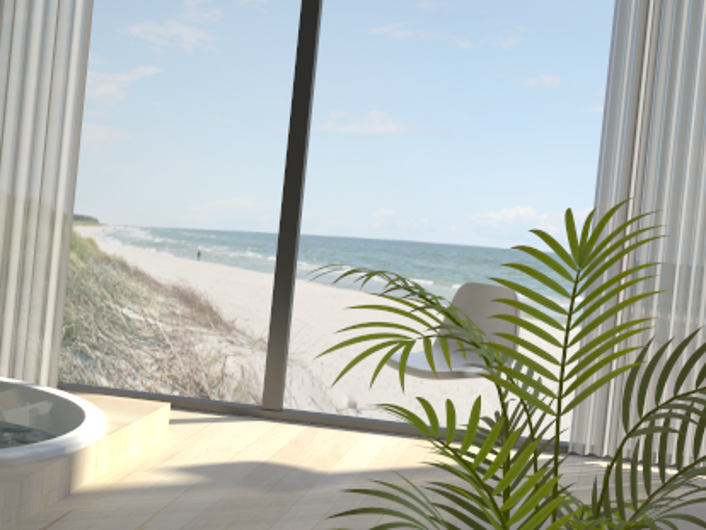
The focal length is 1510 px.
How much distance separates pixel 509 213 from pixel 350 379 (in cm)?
249

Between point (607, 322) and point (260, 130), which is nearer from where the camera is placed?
point (607, 322)

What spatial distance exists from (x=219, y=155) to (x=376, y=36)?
2107mm

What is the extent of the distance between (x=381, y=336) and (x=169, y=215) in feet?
45.2

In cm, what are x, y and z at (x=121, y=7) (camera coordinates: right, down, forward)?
(-237, -267, 1580)

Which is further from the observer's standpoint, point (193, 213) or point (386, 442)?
point (193, 213)

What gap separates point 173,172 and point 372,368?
300 cm

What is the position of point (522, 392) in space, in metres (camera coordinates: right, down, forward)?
(0.25, 0.19, 2.24)

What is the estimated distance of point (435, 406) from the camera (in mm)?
16545

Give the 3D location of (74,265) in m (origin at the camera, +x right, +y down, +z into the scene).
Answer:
(-2.85, -0.01, 15.98)

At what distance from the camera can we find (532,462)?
246cm

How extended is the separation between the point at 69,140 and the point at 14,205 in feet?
1.11

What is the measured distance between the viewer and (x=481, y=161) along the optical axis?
1628 centimetres

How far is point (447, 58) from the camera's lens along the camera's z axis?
53.3 feet

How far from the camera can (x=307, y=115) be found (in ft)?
20.2

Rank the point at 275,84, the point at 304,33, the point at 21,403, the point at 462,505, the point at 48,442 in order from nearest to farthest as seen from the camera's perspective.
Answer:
the point at 462,505 → the point at 48,442 → the point at 21,403 → the point at 304,33 → the point at 275,84

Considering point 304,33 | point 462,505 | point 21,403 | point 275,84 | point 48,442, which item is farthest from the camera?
point 275,84

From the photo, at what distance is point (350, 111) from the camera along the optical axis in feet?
53.5

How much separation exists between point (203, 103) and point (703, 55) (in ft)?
35.5

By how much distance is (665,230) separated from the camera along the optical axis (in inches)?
229

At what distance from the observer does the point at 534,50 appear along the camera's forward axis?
1611cm

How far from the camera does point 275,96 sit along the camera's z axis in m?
16.3
